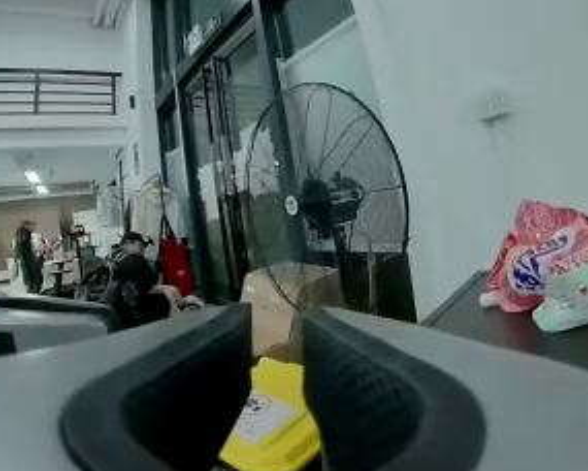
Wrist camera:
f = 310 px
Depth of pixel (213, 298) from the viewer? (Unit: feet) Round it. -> 11 feet
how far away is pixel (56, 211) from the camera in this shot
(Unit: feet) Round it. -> 15 feet
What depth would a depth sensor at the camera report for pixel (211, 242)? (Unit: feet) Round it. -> 11 feet
